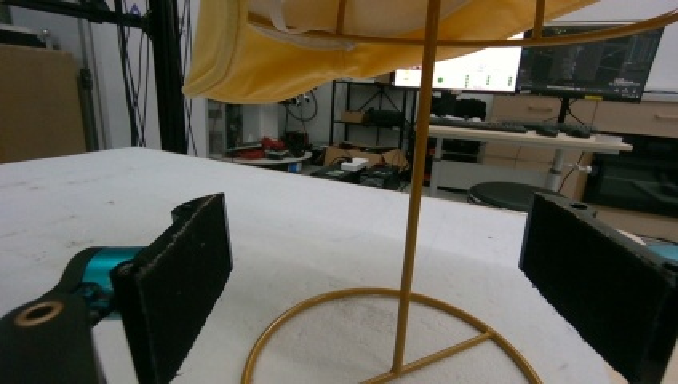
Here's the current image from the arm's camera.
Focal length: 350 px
The mat near column 280, row 216 is it farther from camera than the spot at pixel column 421, row 354? Reply YES or NO.
=> YES
What distance is the spot at pixel column 47, row 284 from the camera at? Use a full sentence.
=> The z-distance from the camera to the spot at pixel column 47, row 284 is 25.3 cm.
Compute the depth of the spot at pixel column 77, row 61 in camera coordinates. Use a full sentence.
=> Looking through the camera, the spot at pixel column 77, row 61 is about 161.4 cm away.
Please report the distance between the lens and the spot at pixel column 325, row 172. Use a full sentence.
=> The z-distance from the camera to the spot at pixel column 325, row 172 is 178.5 cm.
Which is further off, the spot at pixel column 461, row 63 or the spot at pixel column 603, row 245? Use a full sentence.
=> Of the spot at pixel column 461, row 63 and the spot at pixel column 603, row 245, the more distant from the viewpoint is the spot at pixel column 461, row 63.
What is the depth value of the spot at pixel column 493, row 53? Use a full sentence.
=> The photo places the spot at pixel column 493, row 53 at a depth of 162.1 cm.
From the spot at pixel column 77, row 61, how far is the spot at pixel column 603, row 245? Use a full sentence.
=> The direct distance between the spot at pixel column 77, row 61 and the spot at pixel column 603, row 245 works out to 209.6 cm.
Distance between the spot at pixel column 325, row 172 and the spot at pixel column 421, row 354 please
Use a full sentence.
=> Going straight from the spot at pixel column 325, row 172 to the spot at pixel column 421, row 354 covers 159.5 cm.
